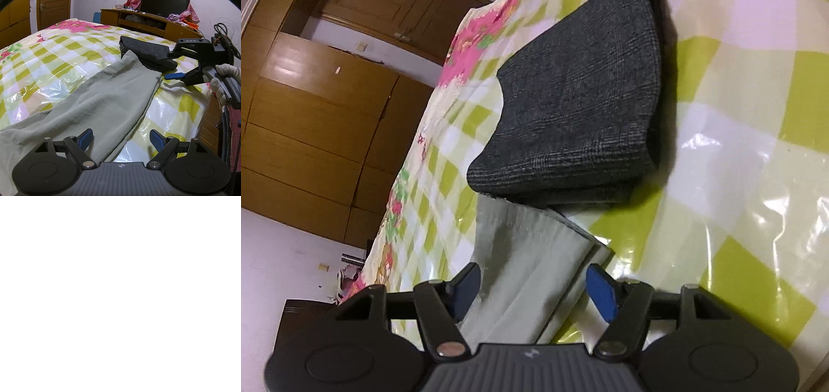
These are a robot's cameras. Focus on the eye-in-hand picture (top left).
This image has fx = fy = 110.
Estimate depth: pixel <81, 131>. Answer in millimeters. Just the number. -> 151
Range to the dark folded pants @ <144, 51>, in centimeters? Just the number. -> 30.8
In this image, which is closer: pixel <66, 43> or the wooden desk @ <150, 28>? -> pixel <66, 43>
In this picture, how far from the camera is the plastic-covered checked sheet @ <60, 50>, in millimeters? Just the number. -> 341
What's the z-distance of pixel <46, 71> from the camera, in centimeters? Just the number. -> 26.3
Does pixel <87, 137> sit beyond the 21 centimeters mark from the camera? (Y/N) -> N.
